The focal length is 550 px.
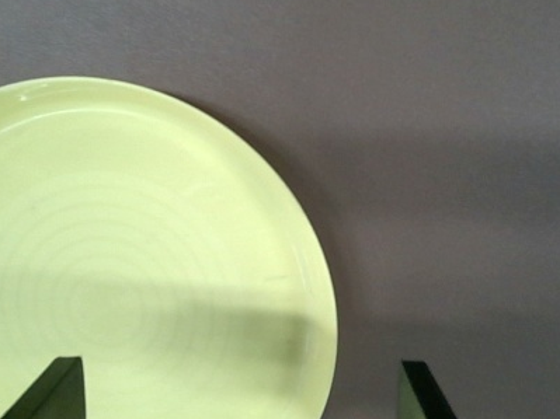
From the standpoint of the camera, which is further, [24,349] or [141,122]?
[24,349]

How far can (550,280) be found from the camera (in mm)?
208

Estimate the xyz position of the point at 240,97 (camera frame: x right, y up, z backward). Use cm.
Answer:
(-1.5, 4.2, -20.0)

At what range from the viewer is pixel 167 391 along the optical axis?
222 mm

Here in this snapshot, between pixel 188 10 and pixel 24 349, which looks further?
pixel 24 349

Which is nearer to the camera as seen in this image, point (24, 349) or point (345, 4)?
point (345, 4)

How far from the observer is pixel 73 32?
19.9 cm

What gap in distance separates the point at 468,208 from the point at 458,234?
11 mm

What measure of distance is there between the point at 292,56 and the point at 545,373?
15.8 centimetres

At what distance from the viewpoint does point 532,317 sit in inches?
8.33

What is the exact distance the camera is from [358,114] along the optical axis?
199mm

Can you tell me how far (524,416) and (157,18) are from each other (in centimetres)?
21.1

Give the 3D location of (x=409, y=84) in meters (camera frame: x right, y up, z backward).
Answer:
(0.047, 0.046, -0.196)

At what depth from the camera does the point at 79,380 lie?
15.1 centimetres

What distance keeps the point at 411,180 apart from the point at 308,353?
0.077 m

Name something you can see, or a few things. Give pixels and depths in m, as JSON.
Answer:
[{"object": "yellow plate", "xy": [90, 286], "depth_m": 0.214}]

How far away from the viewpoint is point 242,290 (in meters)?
0.209

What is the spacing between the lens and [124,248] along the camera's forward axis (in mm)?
210
